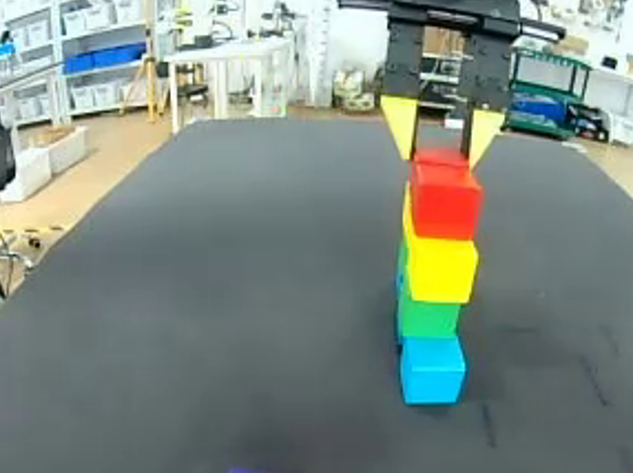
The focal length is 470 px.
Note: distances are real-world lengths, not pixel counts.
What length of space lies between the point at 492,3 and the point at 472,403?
24.0 centimetres

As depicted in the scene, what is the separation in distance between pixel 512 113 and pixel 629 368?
13.290 feet

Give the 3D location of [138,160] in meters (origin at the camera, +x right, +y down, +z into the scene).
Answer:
(-1.197, -0.552, 2.979)

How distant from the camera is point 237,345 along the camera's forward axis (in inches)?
11.62

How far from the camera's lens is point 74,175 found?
284.7 centimetres

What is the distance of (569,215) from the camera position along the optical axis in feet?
1.585

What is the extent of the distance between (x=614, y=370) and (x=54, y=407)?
0.373 meters

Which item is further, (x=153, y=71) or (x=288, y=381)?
(x=153, y=71)

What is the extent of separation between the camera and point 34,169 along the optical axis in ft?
8.681

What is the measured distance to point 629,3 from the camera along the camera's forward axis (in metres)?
3.669

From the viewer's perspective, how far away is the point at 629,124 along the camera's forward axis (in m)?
3.972

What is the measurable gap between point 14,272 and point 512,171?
1.995 meters

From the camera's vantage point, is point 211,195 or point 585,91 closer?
point 211,195

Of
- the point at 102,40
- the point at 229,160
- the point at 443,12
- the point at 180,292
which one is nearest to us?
the point at 443,12

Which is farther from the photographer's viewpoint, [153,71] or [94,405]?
[153,71]

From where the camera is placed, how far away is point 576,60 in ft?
11.918

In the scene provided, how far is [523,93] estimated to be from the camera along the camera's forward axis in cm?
383.5

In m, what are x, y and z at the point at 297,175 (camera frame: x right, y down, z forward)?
(-0.023, -0.072, 0.549)

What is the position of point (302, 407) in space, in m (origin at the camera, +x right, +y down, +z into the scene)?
(-0.009, 0.094, 0.248)

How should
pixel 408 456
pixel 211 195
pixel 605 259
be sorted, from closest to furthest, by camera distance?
pixel 408 456 < pixel 605 259 < pixel 211 195

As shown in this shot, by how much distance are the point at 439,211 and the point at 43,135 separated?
11.886ft

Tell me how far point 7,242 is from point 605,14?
5307 millimetres

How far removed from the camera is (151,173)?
58.0cm
